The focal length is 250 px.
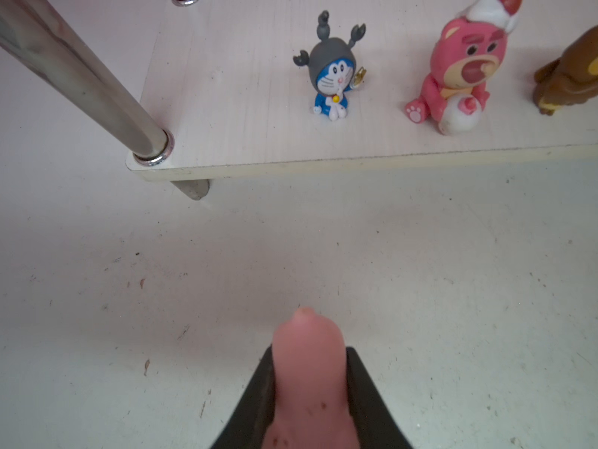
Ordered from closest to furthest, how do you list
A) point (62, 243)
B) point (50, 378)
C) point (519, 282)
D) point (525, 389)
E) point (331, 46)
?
point (331, 46), point (525, 389), point (519, 282), point (50, 378), point (62, 243)

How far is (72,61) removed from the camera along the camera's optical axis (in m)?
0.12

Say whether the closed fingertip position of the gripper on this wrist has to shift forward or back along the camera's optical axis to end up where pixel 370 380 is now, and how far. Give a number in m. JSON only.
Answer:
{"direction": "back", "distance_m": 0.020}

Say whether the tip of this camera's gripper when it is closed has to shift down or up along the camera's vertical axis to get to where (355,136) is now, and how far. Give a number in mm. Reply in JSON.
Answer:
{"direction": "up", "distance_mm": 106}

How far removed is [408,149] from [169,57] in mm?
209

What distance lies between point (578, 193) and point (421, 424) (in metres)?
0.22

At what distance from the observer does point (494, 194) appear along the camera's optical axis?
0.699 ft

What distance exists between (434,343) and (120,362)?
0.809 feet

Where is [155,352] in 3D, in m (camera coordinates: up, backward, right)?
(-0.096, -0.209, -0.115)

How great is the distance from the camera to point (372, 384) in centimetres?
7.4

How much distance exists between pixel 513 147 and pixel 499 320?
11.9 cm

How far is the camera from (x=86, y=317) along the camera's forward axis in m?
0.23

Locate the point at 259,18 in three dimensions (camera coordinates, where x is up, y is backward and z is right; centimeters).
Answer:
(16.9, -21.8, -3.4)

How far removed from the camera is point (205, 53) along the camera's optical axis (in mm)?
212

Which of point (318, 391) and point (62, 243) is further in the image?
point (62, 243)

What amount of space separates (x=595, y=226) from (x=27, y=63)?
37.8 centimetres

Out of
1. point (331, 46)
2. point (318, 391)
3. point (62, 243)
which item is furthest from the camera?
point (62, 243)

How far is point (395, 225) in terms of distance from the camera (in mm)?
216

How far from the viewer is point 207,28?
221mm

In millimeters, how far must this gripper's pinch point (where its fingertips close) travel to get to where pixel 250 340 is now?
120

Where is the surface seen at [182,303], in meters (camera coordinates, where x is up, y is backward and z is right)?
(-0.063, -0.218, -0.098)

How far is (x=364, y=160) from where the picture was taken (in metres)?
0.17

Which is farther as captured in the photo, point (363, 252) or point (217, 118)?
point (363, 252)

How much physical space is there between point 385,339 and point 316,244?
0.09 m

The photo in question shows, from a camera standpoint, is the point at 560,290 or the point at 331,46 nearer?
the point at 331,46

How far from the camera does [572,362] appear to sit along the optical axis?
0.561 ft

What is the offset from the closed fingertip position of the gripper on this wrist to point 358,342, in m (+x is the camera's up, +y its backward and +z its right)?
(-0.036, -0.096, 0.042)
